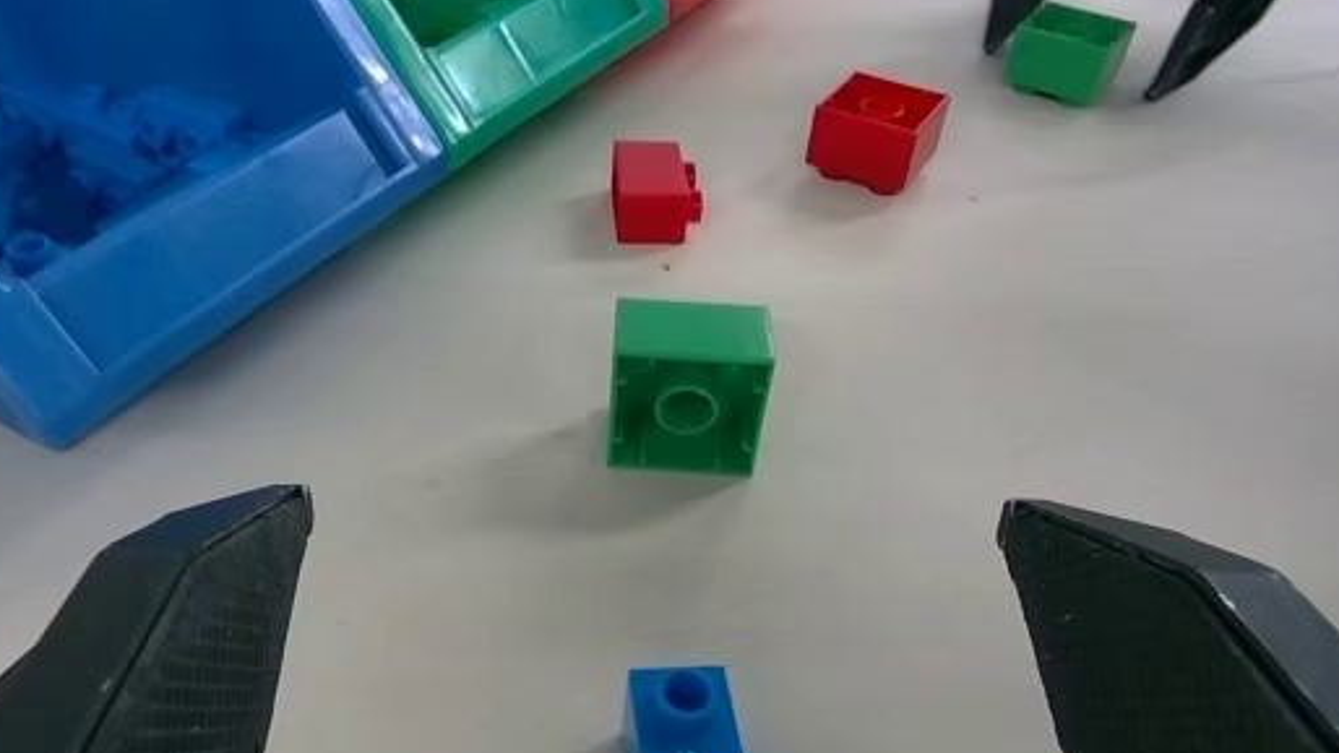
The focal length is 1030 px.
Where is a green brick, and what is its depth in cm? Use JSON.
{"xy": [694, 360], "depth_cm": 20.3}
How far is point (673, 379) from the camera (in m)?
0.208
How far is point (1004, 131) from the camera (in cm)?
33.3
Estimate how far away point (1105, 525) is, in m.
0.088
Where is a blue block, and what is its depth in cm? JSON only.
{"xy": [681, 743], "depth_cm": 15.3}
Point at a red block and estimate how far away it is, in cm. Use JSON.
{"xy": [879, 126], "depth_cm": 29.4}
